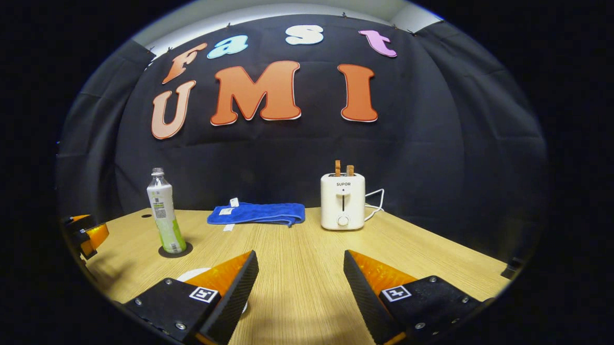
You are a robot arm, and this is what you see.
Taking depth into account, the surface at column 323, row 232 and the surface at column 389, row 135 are 58.9cm apart.
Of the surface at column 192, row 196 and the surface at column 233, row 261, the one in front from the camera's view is the surface at column 233, row 261.
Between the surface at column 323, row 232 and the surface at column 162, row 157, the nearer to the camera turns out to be the surface at column 323, row 232.
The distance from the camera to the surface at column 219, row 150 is 67.4cm.
